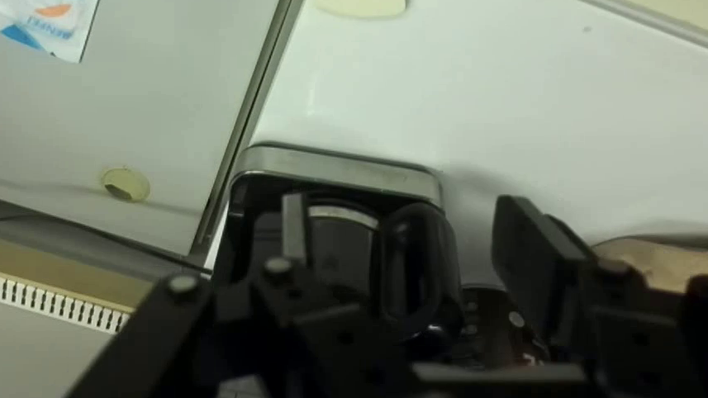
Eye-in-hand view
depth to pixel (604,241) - 0.638 meters.
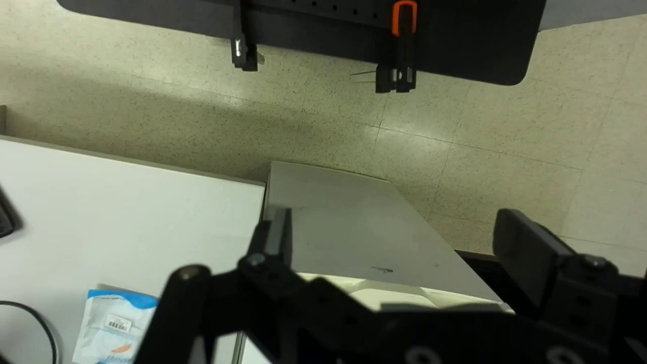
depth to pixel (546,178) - 1.524 meters.
